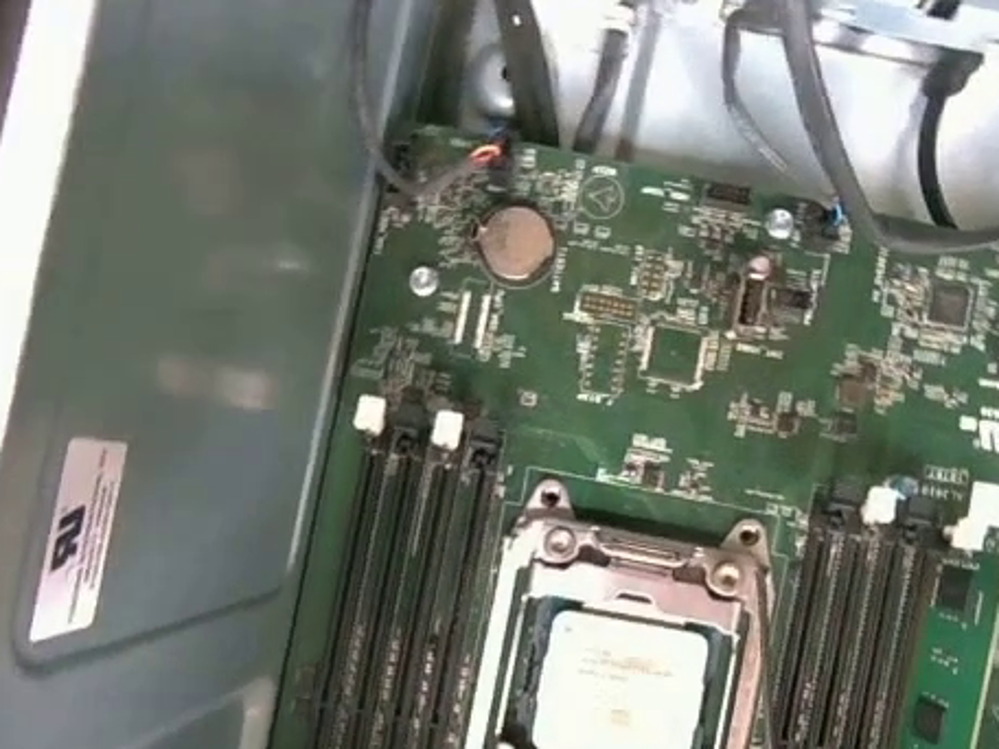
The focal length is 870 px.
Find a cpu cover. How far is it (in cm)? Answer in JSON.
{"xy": [640, 572], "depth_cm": 23.5}
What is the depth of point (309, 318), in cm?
21.2
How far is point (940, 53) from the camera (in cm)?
25.4
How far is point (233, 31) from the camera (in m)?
0.14
